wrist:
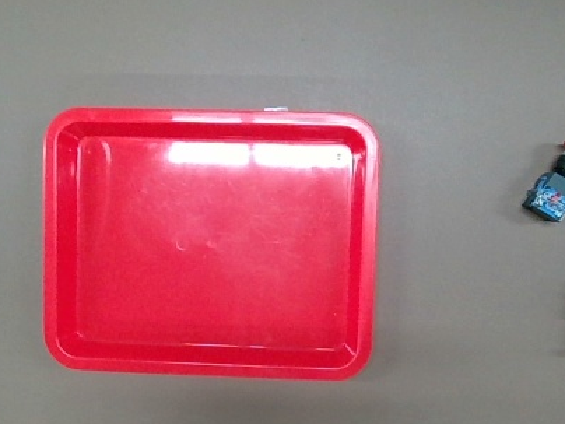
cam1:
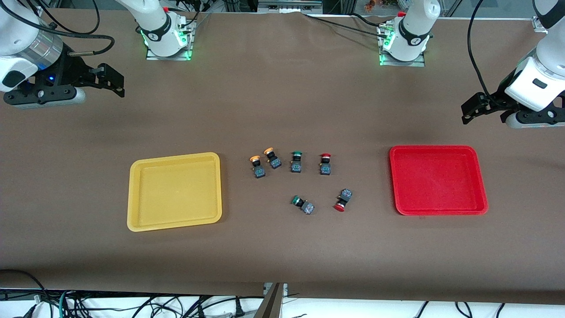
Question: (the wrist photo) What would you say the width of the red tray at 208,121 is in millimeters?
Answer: 331 millimeters.

